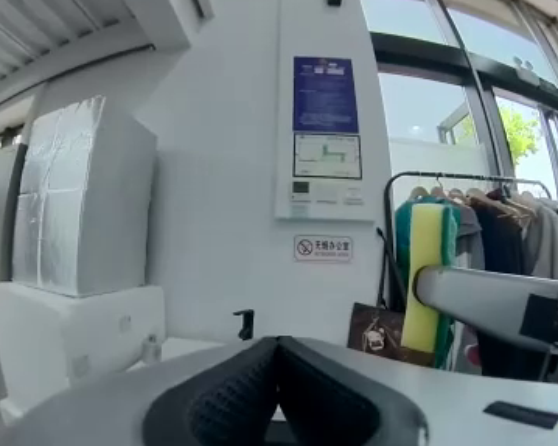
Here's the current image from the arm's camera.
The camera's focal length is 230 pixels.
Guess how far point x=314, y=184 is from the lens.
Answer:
roughly 38.8 inches
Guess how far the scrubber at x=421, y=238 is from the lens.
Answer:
roughly 5.1 inches
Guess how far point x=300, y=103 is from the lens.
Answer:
roughly 41.3 inches
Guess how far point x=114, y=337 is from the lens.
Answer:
roughly 24.4 inches
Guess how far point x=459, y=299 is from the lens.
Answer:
roughly 3.9 inches
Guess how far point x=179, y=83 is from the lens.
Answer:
roughly 45.0 inches
